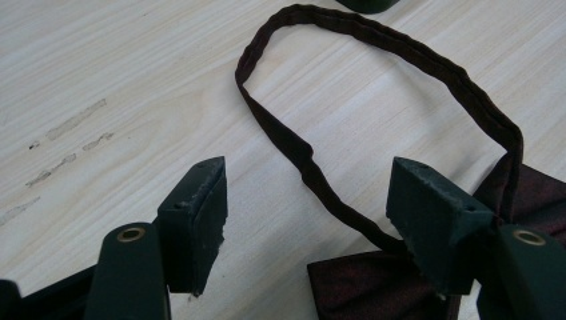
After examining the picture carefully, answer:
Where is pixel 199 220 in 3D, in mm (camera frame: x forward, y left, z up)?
(73, 21, -16)

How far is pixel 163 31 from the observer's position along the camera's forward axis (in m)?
0.203

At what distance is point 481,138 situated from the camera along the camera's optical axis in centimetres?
14.9

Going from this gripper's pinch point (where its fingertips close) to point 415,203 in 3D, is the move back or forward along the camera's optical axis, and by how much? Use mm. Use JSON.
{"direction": "back", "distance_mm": 28}

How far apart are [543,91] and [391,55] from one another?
0.275 feet

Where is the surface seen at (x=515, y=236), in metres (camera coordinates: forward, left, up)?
(0.061, -0.050, -0.017)

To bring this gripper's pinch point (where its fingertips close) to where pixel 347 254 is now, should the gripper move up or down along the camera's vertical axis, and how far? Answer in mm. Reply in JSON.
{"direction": "down", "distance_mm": 36}

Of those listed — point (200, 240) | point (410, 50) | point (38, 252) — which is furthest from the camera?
point (410, 50)

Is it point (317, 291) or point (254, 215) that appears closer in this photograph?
point (317, 291)

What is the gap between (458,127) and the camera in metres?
0.153

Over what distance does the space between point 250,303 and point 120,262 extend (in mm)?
81

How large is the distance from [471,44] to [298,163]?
134mm

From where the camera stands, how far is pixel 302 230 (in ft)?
0.445

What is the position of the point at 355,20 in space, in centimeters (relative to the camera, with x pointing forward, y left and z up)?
(18.4, -4.7, 8.9)

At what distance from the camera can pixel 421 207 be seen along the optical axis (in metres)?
0.082

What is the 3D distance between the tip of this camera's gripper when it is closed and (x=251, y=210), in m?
0.043

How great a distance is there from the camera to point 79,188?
0.506ft

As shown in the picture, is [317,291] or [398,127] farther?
[398,127]

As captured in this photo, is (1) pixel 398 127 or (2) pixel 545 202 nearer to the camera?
(2) pixel 545 202

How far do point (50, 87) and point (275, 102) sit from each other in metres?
0.151

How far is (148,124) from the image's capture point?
16.9cm

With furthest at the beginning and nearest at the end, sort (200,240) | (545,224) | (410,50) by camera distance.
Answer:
1. (410,50)
2. (545,224)
3. (200,240)

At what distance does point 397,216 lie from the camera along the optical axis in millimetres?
95

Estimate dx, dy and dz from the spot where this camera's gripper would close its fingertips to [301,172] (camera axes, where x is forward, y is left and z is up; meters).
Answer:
(0.035, 0.001, 0.000)

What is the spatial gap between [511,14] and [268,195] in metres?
0.196

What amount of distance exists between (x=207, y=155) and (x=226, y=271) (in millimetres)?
61

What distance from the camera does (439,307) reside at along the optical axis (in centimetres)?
11.1
